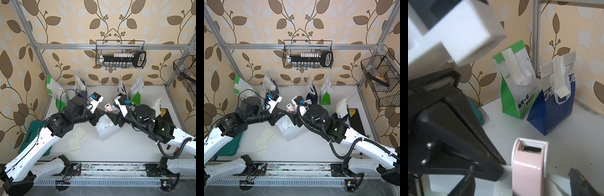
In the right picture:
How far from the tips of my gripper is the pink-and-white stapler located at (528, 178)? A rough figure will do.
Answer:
1 centimeter
